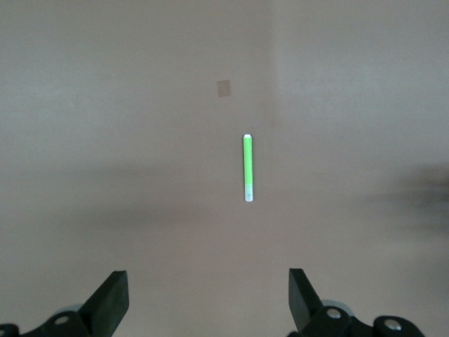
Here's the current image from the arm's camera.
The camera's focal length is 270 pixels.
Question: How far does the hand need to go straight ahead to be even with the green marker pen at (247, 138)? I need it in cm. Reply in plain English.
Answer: Depth-wise, along the approach, the green marker pen at (247, 138) lies in front of the fingers by 36.8 cm.

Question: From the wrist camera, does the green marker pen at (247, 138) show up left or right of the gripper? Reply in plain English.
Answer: Relative to the end effector, the green marker pen at (247, 138) falls on the right.

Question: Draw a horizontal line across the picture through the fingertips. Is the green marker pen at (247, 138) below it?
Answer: No.

